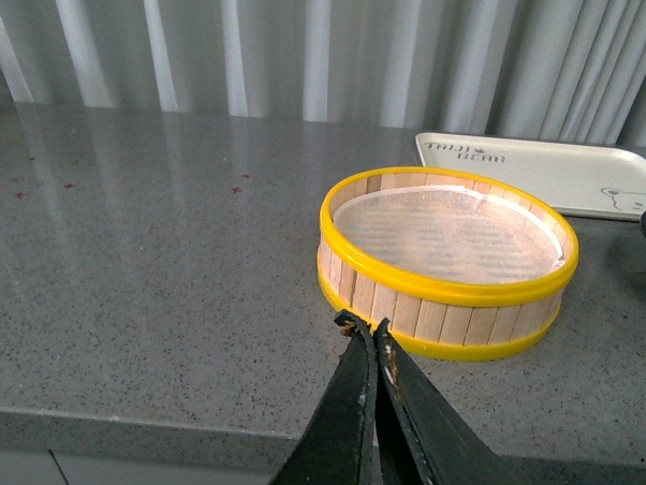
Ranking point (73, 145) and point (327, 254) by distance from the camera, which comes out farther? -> Point (73, 145).
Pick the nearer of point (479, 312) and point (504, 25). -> Point (479, 312).
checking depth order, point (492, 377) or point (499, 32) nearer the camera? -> Point (492, 377).
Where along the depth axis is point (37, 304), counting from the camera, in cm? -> Roughly 34.6 cm.
